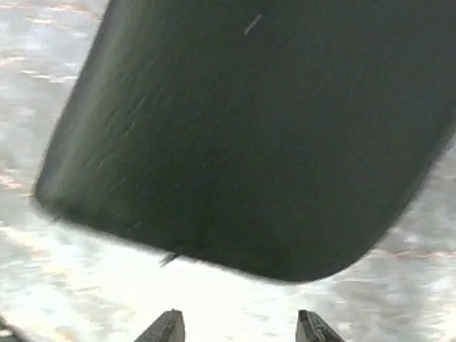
The distance separating the black pouch at 278,80 from the fingertips is 6.9 cm.
